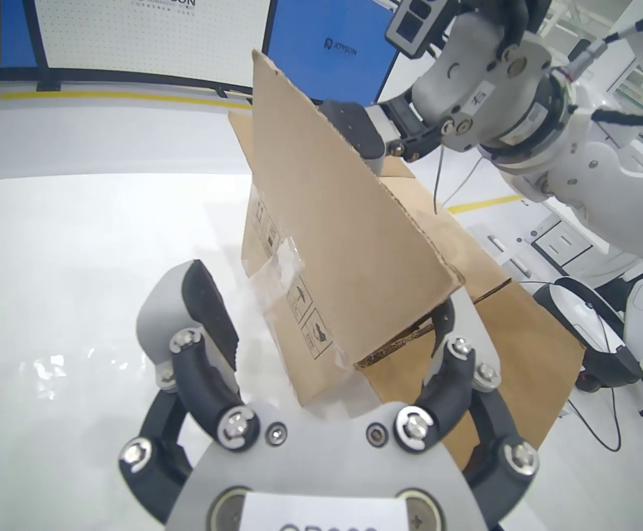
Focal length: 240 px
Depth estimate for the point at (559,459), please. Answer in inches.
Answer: 40.3in
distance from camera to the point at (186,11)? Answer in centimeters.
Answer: 147.6cm
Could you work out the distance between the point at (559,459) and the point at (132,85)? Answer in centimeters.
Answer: 352.8cm
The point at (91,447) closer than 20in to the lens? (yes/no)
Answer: yes
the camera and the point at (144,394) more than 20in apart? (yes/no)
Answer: no
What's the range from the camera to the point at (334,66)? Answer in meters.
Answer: 2.276m
